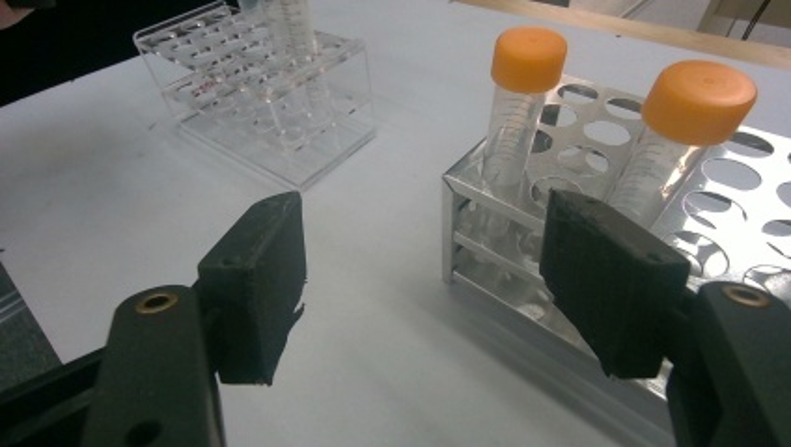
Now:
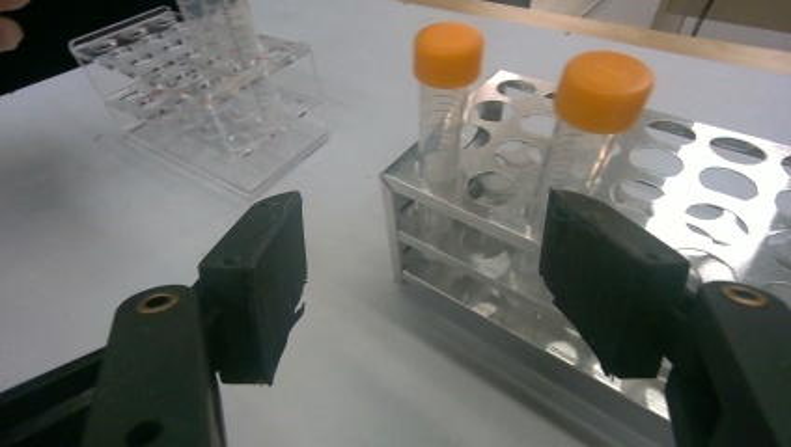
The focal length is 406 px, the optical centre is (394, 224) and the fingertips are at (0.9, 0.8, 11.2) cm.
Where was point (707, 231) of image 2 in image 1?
[780, 249]
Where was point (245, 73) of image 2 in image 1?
[302, 69]
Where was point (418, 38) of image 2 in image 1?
[499, 41]
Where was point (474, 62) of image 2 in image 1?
[557, 68]
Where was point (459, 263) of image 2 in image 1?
[511, 264]
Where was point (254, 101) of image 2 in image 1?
[305, 96]
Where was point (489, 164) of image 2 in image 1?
[553, 169]
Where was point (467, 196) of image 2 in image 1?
[531, 200]
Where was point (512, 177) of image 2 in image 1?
[576, 184]
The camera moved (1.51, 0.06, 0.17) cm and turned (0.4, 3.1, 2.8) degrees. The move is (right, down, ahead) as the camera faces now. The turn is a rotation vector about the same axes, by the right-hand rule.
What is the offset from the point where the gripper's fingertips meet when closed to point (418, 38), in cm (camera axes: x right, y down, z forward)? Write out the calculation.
In image 1: (499, 41)
Lens distortion: small
Corrected for the turn = (499, 41) rotated by (-0.4, -3.1, -2.8) degrees = (467, 42)
Parallax in x = 467 - 418 = 49 px
Pixels from centre = 467 - 394 = 73 px
Depth = (focal length * move right - pixels from centre * move ahead) / parallax = (406 * 1.51 - 73 * 0.17) / 49 = (613.06 - 12.41) / 49 = 600.65 / 49 = 12.3 cm
Right of the camera = (x - centre x) * depth / focal length = (418 - 394) * 12.3 / 406 = 0.7 cm
Down from the camera = (y - centre y) * depth / focal length = (38 - 224) * 12.3 / 406 = -5.6 cm
From the fingertips = (right, down, depth) - fingertips = (0.7, -5.6, 12.3) - (0.9, 0.8, 11.2) = (-0.2, -6.4, 1.1) cm
Between the fingers? no
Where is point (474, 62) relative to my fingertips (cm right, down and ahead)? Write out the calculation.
In image 1: (557, 68)
Lens distortion: small
Corrected for the turn = (557, 68) rotated by (-0.4, -3.1, -2.8) degrees = (524, 67)
Parallax in x = 524 - 474 = 50 px
Pixels from centre = 524 - 394 = 130 px
Depth = (focal length * move right - pixels from centre * move ahead) / parallax = (406 * 1.51 - 130 * 0.17) / 50 = (613.06 - 22.1) / 50 = 590.96 / 50 = 11.8 cm
Right of the camera = (x - centre x) * depth / focal length = (474 - 394) * 11.8 / 406 = 2.3 cm
Down from the camera = (y - centre y) * depth / focal length = (62 - 224) * 11.8 / 406 = -4.7 cm
From the fingertips = (right, down, depth) - fingertips = (2.3, -4.7, 11.8) - (0.9, 0.8, 11.2) = (1.4, -5.5, 0.6) cm
Between the fingers? no
